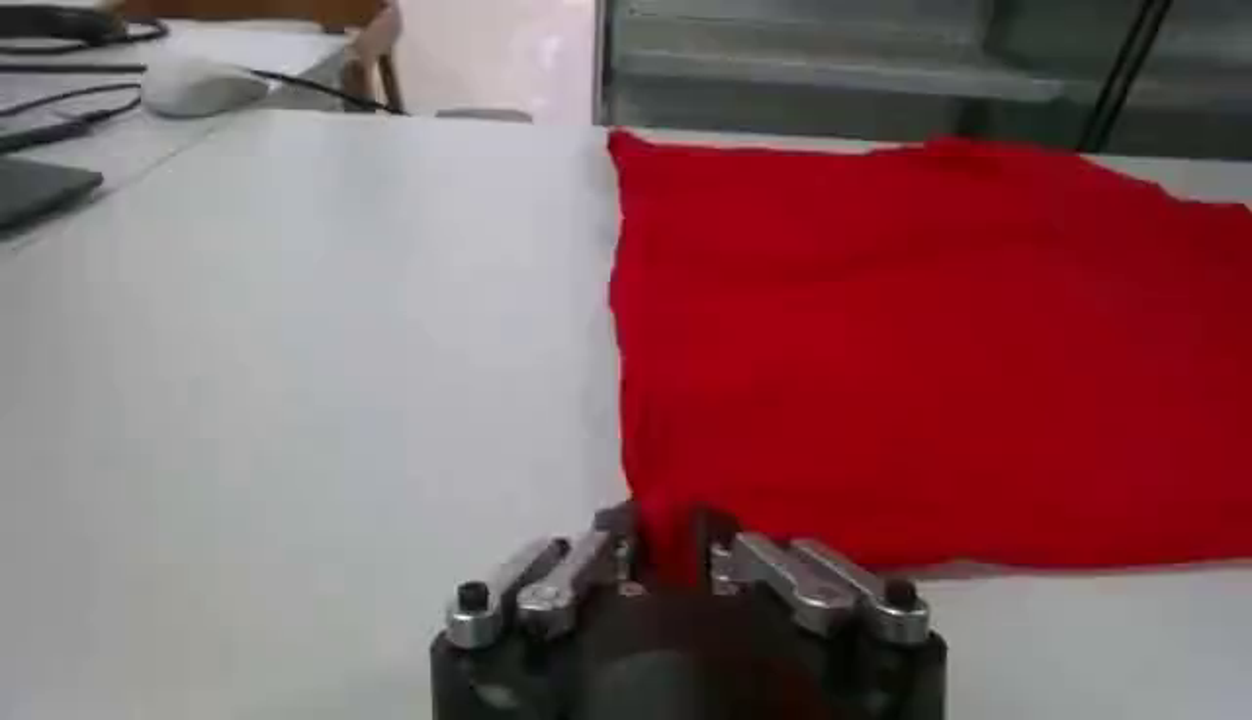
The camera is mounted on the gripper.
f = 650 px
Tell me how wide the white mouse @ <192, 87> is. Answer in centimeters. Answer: roughly 5.3 centimeters
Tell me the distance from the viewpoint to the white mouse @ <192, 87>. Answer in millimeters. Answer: roughly 556 millimeters
